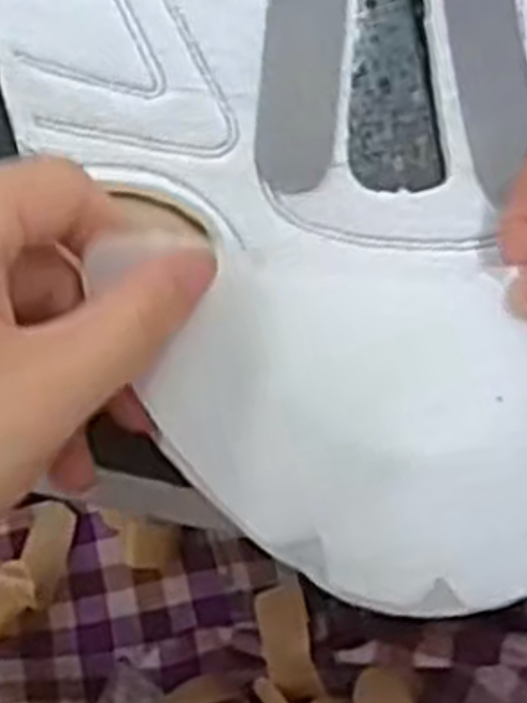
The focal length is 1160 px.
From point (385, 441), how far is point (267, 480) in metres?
0.028

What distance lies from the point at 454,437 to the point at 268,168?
0.081 meters

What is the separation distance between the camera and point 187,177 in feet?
0.960

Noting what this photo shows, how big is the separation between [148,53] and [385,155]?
0.068 meters

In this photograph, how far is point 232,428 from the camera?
10.37 inches

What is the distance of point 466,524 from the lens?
0.265 m

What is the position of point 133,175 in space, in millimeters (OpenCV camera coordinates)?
(-33, -45, 291)

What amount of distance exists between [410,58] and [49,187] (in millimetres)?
119

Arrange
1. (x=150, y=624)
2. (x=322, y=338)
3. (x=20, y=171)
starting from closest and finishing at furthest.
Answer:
1. (x=20, y=171)
2. (x=322, y=338)
3. (x=150, y=624)

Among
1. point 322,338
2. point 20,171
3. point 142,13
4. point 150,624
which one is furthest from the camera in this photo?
point 150,624

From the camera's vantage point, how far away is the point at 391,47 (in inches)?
12.18

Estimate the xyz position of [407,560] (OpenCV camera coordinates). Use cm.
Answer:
(3.1, 4.5, 26.2)

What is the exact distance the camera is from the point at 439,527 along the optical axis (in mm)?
264

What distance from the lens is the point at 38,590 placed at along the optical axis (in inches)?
20.28

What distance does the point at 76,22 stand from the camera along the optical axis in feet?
0.976

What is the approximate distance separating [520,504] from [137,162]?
123 mm

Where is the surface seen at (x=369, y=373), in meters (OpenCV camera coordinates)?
(0.024, 0.005, 0.271)

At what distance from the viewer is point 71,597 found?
20.43 inches

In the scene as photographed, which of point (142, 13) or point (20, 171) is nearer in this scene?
point (20, 171)

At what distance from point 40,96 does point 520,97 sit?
0.126 meters

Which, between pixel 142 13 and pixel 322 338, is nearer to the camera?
pixel 322 338

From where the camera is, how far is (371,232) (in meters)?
0.295

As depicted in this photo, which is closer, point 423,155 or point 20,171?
point 20,171
